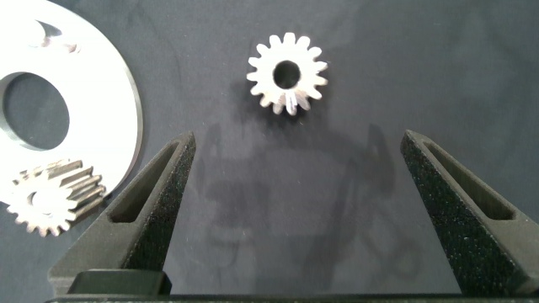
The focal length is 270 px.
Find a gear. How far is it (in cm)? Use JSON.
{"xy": [287, 77], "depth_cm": 16.8}
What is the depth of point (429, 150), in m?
0.109
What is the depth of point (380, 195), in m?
0.185
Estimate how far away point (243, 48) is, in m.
0.166
